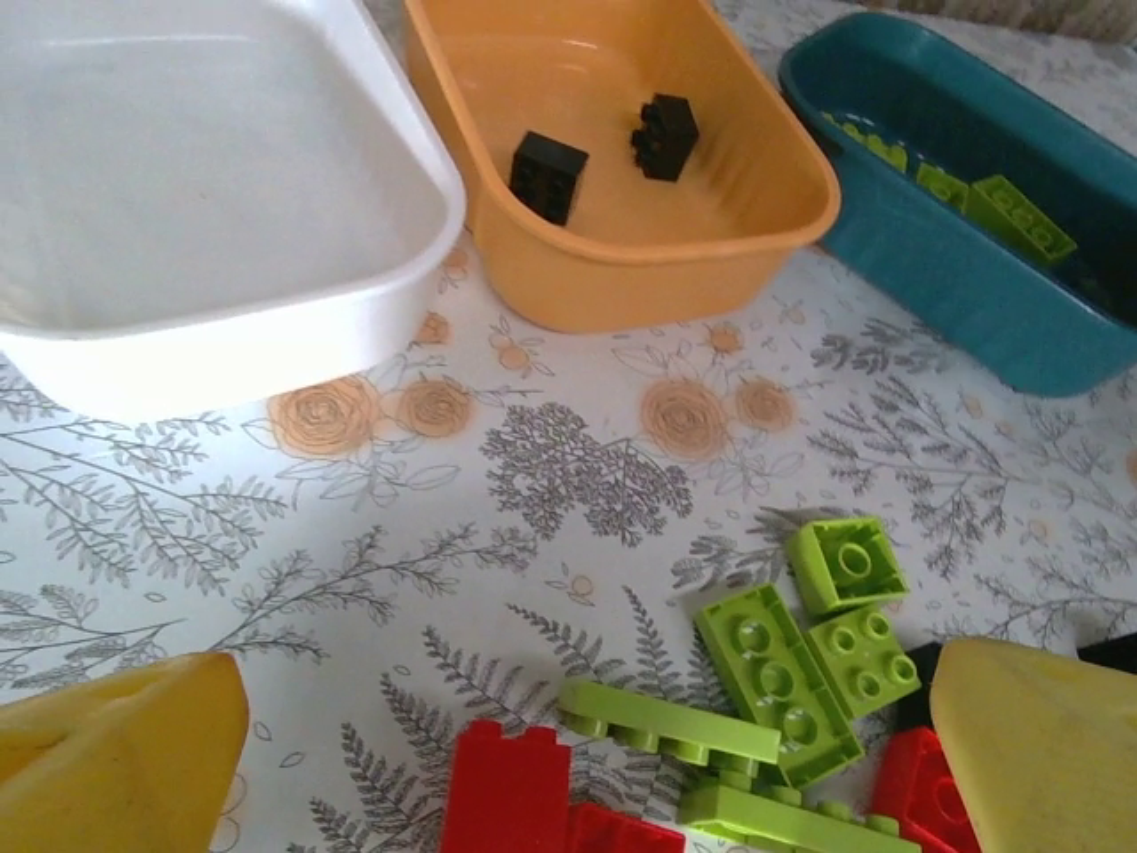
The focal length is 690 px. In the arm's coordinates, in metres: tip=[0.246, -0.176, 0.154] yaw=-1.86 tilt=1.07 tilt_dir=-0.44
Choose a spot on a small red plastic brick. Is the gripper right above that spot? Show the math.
Small red plastic brick: pixel (507, 804)
Spot straight below the gripper: (480, 785)
Gap right in the picture ≈ 0.008 m
Gap up in the picture ≈ -0.005 m
Picture right, in the arm's axes = (cos(yaw), sin(yaw)) = (cos(-1.86), sin(-1.86)) = (-0.285, -0.958)
Picture up, in the arm's axes = (-sin(yaw), cos(yaw)) = (0.958, -0.285)
Move = gap right × picture right + gap up × picture up = 0.008 × (-0.285, -0.958) + (-0.005) × (0.958, -0.285) = (-0.007, -0.006) m
New position = tip + move = (0.246, -0.176) + (-0.007, -0.006) = (0.239, -0.182) m
Length of the move = √((-0.007)² + (-0.006)²) = 0.009 m
Lined up (within 0.02 m)? 0.009 < 0.02, so yes
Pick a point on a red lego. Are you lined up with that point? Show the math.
Red lego: pixel (917, 791)
Spot straight below the gripper: (480, 785)
Gap right in the picture ≈ 0.141 m
Gap up in the picture ≈ 0.001 m
Picture right, in the arm's axes = (cos(yaw), sin(yaw)) = (cos(-1.86), sin(-1.86)) = (-0.285, -0.958)
Picture up, in the arm's axes = (-sin(yaw), cos(yaw)) = (0.958, -0.285)
Move = gap right × picture right + gap up × picture up = 0.141 × (-0.285, -0.958) + 0.001 × (0.958, -0.285) = (-0.039, -0.135) m
New position = tip + move = (0.246, -0.176) + (-0.039, -0.135) = (0.207, -0.311) m
Length of the move = √((-0.039)² + (-0.135)²) = 0.141 m
Lined up (within 0.02 m)? 0.141 ≥ 0.02, so no
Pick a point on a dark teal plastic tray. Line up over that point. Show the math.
Dark teal plastic tray: pixel (1052, 336)
Spot straight below the gripper: (480, 785)
Gap right in the picture ≈ 0.252 m
Gap up in the picture ≈ 0.190 m
Picture right, in the arm's axes = (cos(yaw), sin(yaw)) = (cos(-1.86), sin(-1.86)) = (-0.285, -0.958)
Picture up, in the arm's axes = (-sin(yaw), cos(yaw)) = (0.958, -0.285)
Move = gap right × picture right + gap up × picture up = 0.252 × (-0.285, -0.958) + 0.190 × (0.958, -0.285) = (0.110, -0.296) m
New position = tip + move = (0.246, -0.176) + (0.110, -0.296) = (0.356, -0.472) m
Length of the move = √(0.110² + (-0.296)²) = 0.316 m
Lined up already (within 0.02 m)? 0.316 ≥ 0.02, so no
